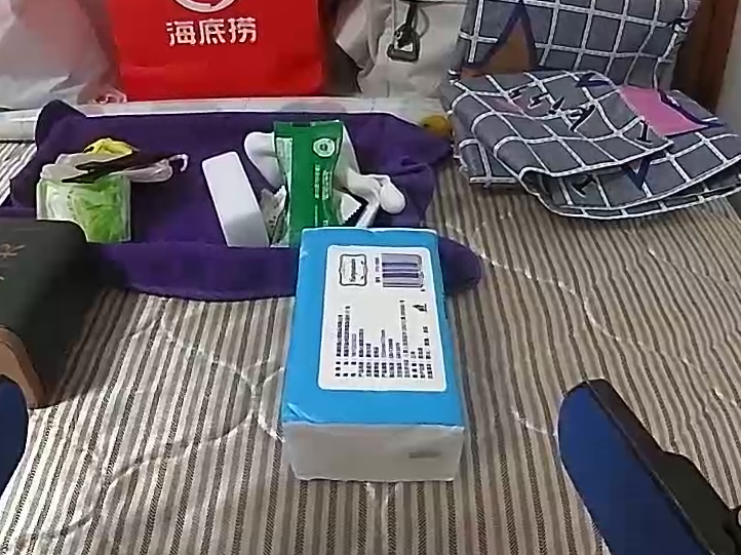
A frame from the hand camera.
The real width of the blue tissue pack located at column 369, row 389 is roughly 0.09 metres.
